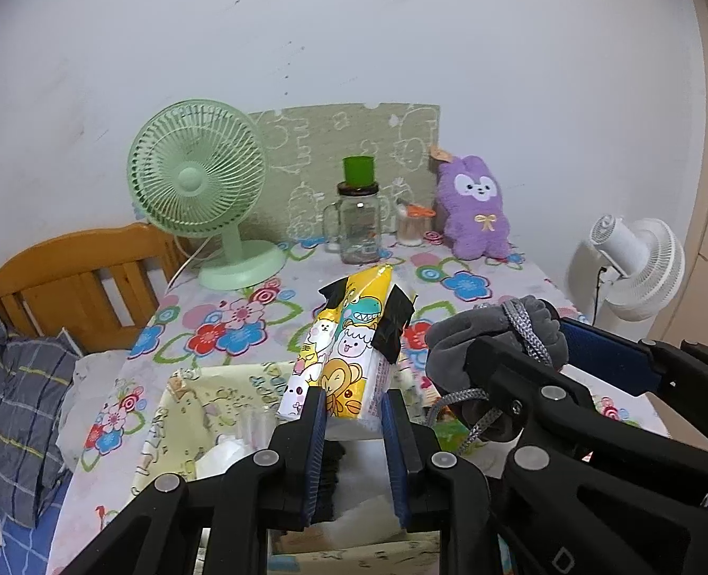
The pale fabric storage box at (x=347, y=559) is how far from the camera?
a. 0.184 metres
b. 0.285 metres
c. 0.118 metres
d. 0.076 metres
c
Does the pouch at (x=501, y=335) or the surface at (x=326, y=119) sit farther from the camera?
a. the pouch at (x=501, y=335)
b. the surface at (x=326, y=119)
b
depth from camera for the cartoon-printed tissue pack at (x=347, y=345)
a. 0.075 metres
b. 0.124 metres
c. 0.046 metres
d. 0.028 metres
b
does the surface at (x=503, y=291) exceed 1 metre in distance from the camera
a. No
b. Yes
a
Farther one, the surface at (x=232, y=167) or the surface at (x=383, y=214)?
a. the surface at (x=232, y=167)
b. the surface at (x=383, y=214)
b
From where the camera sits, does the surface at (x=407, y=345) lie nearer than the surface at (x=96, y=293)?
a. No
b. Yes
b
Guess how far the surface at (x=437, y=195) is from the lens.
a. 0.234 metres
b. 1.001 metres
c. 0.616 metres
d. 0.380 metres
c
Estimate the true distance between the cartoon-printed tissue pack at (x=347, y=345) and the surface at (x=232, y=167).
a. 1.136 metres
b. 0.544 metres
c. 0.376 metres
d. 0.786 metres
c
